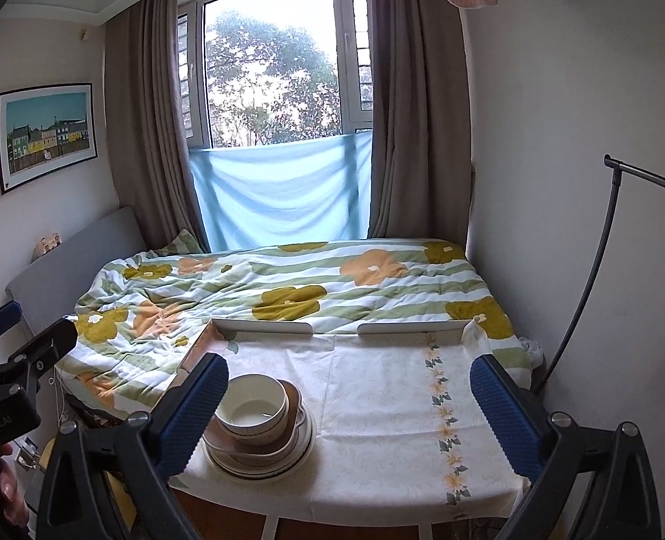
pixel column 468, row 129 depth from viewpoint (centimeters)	124.4
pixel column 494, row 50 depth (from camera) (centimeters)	81.4
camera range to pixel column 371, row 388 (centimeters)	49.6
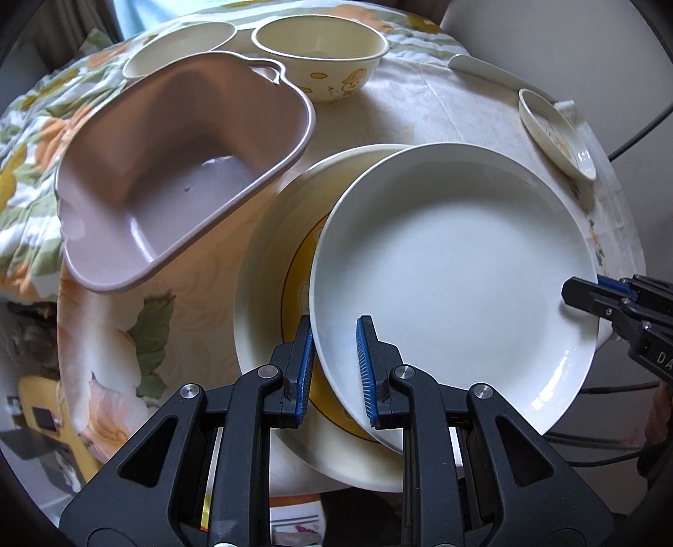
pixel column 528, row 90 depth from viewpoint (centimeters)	25.3
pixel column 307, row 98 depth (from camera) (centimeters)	11.1
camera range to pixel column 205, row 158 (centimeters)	15.5
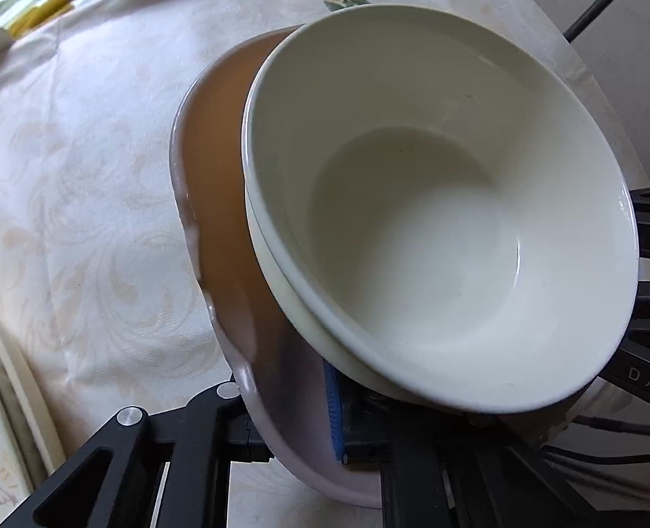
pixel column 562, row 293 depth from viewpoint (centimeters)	8.0
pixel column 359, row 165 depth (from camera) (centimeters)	10.7
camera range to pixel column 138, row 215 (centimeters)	12.9
